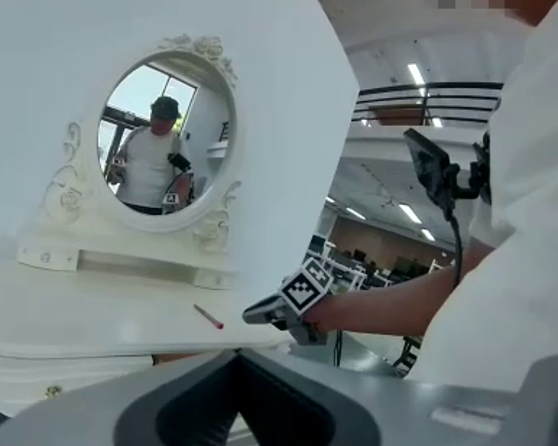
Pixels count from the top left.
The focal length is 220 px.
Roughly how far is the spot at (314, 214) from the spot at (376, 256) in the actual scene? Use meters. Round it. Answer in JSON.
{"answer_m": 5.27}
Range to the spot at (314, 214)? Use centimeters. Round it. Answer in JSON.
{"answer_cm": 141}
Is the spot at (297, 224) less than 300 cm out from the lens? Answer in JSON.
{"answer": true}
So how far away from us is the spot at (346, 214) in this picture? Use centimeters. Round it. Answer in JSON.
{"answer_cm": 602}
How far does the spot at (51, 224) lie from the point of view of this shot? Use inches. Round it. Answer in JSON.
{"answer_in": 18}
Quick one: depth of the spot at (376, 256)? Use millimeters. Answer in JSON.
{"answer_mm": 5963}
